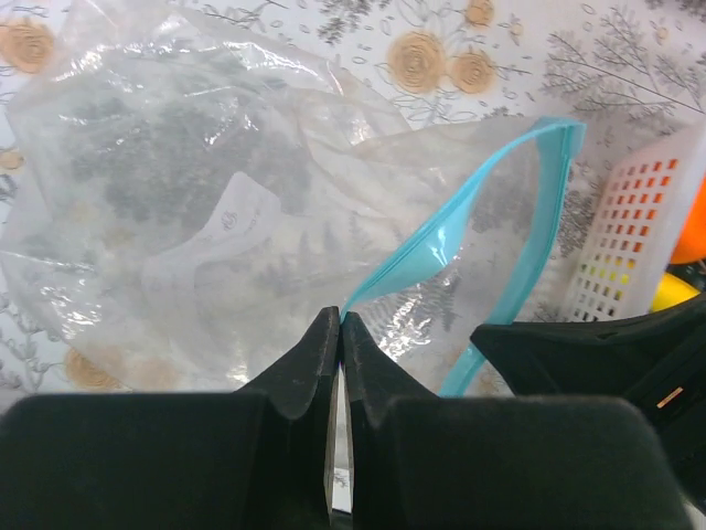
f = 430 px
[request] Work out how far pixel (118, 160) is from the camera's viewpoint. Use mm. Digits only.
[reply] 275
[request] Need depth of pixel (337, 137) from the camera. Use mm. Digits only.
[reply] 294
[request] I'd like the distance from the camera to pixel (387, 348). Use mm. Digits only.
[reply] 331
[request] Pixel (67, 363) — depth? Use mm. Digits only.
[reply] 295
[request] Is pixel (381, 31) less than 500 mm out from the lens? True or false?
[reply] True.
